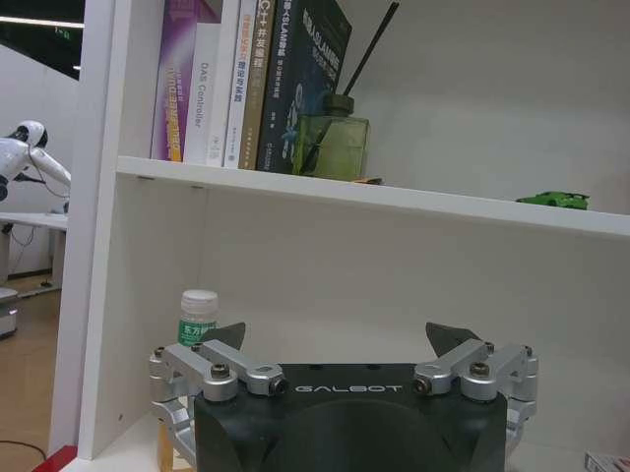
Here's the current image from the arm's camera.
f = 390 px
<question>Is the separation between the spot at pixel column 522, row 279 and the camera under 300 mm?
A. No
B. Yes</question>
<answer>A</answer>
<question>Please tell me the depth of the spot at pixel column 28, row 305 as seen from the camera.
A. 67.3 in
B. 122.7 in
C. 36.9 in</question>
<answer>B</answer>
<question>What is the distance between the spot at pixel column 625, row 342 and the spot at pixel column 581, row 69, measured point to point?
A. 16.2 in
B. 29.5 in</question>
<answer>A</answer>
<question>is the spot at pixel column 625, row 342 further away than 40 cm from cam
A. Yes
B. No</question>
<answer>A</answer>
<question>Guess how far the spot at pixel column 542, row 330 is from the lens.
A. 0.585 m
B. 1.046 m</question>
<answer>A</answer>
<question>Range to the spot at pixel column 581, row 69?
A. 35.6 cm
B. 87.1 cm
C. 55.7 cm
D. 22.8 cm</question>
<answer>C</answer>
